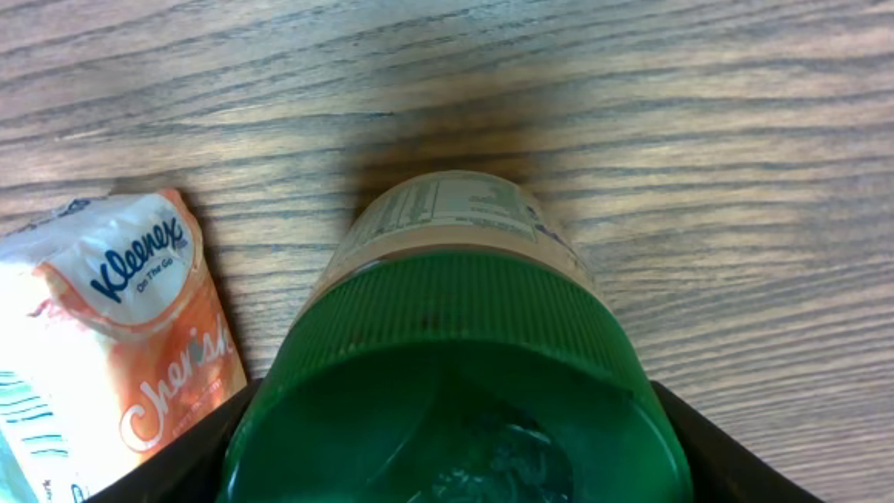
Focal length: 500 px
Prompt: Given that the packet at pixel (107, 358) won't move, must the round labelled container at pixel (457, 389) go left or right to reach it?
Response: Left

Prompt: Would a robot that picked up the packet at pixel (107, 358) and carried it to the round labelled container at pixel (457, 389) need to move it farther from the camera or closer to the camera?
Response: Closer

